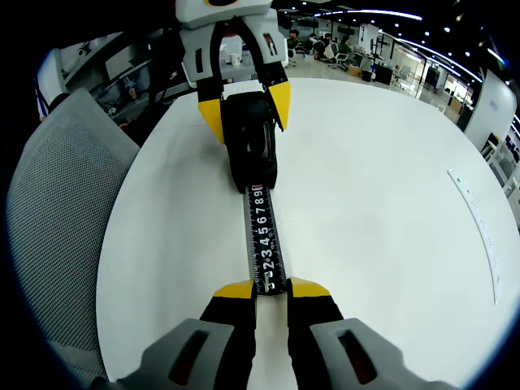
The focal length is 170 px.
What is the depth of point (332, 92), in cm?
35.8
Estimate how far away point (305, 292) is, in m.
0.086
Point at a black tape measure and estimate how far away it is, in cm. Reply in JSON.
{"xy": [268, 270], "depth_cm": 11.7}
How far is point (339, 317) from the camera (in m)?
0.063
